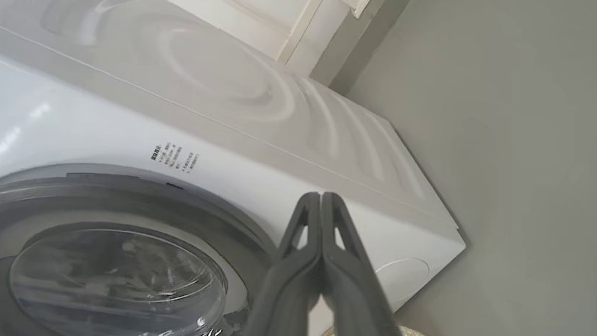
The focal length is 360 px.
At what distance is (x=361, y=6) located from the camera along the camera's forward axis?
1.024 m

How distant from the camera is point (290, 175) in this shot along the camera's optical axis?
424 mm

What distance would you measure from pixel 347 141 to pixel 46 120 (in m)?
0.408

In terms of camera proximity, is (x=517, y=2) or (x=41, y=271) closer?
(x=41, y=271)

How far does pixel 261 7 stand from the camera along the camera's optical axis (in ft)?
3.560

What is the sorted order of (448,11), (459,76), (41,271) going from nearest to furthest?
(41,271)
(459,76)
(448,11)

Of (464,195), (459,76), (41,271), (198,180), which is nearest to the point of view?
(198,180)

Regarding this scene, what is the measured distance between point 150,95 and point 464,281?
515mm

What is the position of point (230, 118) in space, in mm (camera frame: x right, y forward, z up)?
(-85, 442, 62)

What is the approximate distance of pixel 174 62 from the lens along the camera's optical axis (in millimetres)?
471

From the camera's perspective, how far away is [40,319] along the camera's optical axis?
546 millimetres

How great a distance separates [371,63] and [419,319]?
0.732 m

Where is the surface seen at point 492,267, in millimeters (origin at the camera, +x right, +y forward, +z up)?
(281, 512, -144)

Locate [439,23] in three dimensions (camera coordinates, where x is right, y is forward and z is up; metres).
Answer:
(0.339, 0.820, 0.348)

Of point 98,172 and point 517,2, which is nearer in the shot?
point 98,172

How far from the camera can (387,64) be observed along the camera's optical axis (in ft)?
3.205

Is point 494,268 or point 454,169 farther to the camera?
point 454,169

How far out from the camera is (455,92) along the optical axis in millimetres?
698

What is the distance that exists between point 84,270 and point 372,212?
39.6cm

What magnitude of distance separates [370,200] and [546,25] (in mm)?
429

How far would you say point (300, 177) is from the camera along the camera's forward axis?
43.1cm

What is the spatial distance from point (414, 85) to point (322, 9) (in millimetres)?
476

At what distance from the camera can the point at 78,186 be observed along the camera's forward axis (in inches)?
14.46
